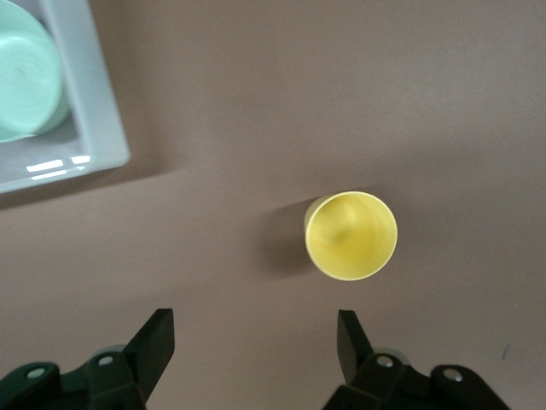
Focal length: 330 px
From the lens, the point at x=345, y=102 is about 34.5 centimetres away.
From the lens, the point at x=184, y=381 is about 37.3 centimetres away.
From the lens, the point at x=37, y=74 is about 32.5 centimetres away.
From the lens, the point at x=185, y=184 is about 34.6 centimetres away.
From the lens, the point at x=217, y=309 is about 36.4 centimetres away.
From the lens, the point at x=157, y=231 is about 35.0 centimetres away.
